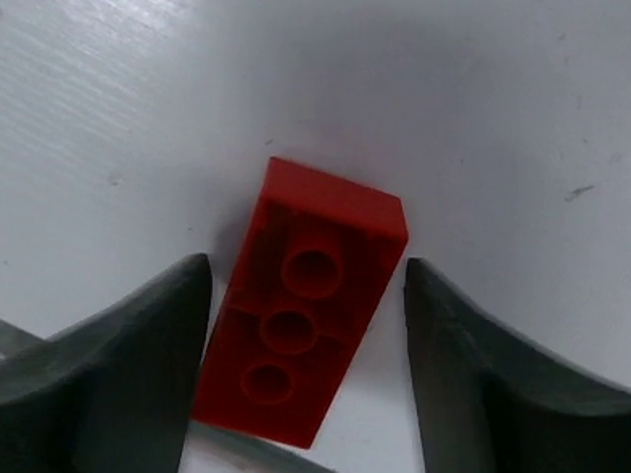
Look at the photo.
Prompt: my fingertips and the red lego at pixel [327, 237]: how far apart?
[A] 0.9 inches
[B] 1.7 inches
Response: A

